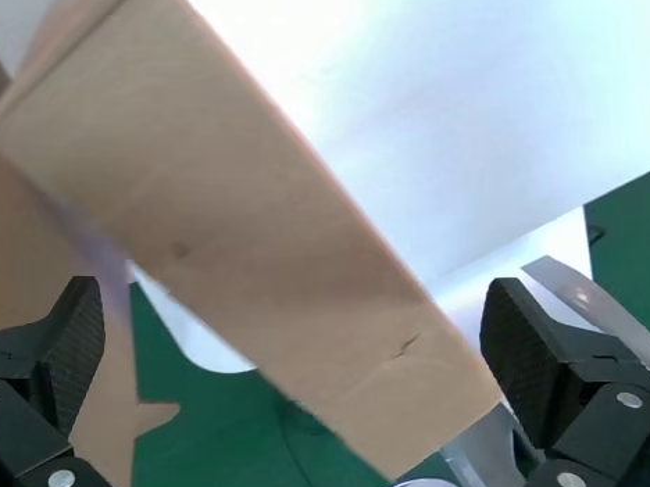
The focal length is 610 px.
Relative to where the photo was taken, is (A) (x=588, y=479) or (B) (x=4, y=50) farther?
(B) (x=4, y=50)

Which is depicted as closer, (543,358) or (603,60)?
(543,358)

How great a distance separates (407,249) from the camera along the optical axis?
47.1 centimetres

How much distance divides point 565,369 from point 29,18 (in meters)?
0.294

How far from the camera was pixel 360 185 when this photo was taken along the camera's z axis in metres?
0.422

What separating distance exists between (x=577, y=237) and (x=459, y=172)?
670 millimetres

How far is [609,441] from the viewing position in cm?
9.7

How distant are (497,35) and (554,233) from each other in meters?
0.667

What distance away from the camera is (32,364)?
110 mm

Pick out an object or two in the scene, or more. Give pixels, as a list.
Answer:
- box [265, 233]

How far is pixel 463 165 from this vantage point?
446 millimetres

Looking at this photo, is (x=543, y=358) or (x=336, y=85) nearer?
(x=543, y=358)

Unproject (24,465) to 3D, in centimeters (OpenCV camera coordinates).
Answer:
(-4.4, 3.3, 8.3)

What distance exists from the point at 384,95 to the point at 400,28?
4.1 cm

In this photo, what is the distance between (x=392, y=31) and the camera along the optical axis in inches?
14.60

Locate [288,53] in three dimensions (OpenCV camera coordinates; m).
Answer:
(-0.022, -0.110, 0.353)

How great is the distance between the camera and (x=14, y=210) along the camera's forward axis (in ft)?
1.008

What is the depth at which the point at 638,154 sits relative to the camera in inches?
19.84
